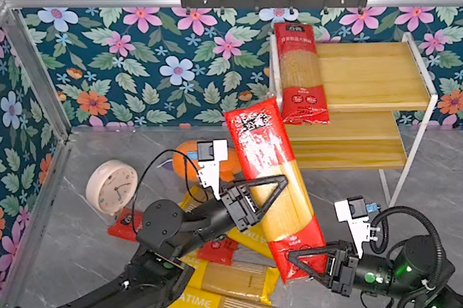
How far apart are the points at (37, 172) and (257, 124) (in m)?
0.756
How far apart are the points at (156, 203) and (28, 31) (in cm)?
68.6
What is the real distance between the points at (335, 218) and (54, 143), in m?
0.909
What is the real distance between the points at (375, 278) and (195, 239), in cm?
27.6
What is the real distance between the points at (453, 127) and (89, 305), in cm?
110.6
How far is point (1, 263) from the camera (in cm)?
99.7
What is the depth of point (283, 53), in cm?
86.5
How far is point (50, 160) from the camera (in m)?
1.229
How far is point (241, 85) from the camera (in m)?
1.158
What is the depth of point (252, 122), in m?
0.676
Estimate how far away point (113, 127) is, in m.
1.263
